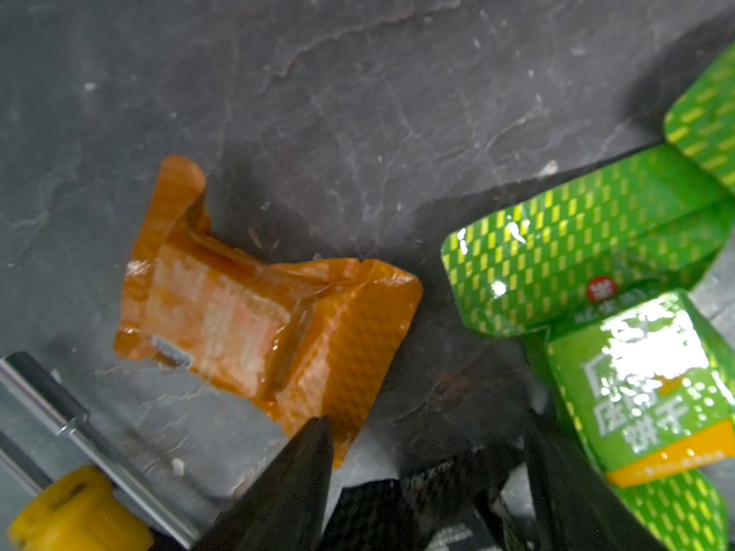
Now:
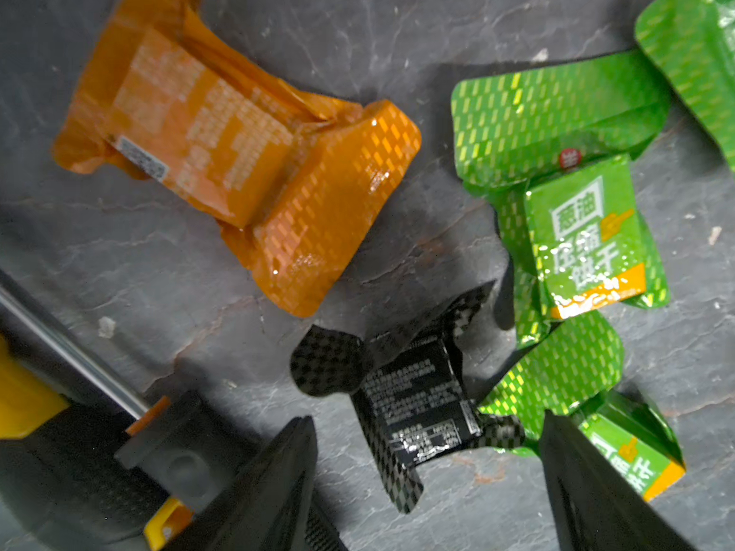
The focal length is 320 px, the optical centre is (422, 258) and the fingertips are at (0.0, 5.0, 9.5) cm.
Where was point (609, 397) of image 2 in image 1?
out of view
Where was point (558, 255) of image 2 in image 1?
[603, 414]
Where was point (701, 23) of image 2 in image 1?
out of view
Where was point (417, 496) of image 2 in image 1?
out of view
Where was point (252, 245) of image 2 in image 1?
[275, 405]
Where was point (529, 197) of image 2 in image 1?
[552, 351]
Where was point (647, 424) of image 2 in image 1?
out of view
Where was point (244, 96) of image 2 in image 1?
[243, 286]
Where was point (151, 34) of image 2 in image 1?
[164, 249]
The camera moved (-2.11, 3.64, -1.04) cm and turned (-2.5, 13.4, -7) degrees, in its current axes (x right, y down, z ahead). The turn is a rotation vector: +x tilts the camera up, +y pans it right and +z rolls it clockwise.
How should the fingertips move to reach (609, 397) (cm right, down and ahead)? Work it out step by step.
Match in image 1: out of view, so can't triangulate
Depth by eye ≈ 12.2 cm
Right of the camera ≈ 7.1 cm
Down from the camera ≈ 5.0 cm
From the fingertips = (right, down, depth) - fingertips = (7.1, 5.0, 12.2) - (0.0, 5.0, 9.5) = (7.1, 0.0, 2.7) cm
Is that point where the fingertips would close? no
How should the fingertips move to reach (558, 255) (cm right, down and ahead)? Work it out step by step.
Match in image 1: (603, 414)
Lens distortion: small
Without the rotation = (603, 414) rotated by (2.5, -13.4, 7) degrees = (495, 399)
Parallax in y = 399 - 255 = 144 px
Pixels from centre = 399 - 258 = 141 px
Depth = (focal length · move down - pixels from centre · move ahead) / parallax = (320 · 3.64 - 141 · (-1.04)) / 144 = (1164.8 - (-146.64)) / 144 = 1311.44 / 144 = 9.1 cm
Right of the camera = (x - centre x) · depth / focal length = (558 - 422) · 9.1 / 320 = 3.9 cm
Down from the camera = (y - centre y) · depth / focal length = (255 - 258) · 9.1 / 320 = -0.1 cm
From the fingertips = (right, down, depth) - fingertips = (3.9, -0.1, 9.1) - (0.0, 5.0, 9.5) = (3.9, -5.1, -0.4) cm
Is that point where the fingertips would close? no
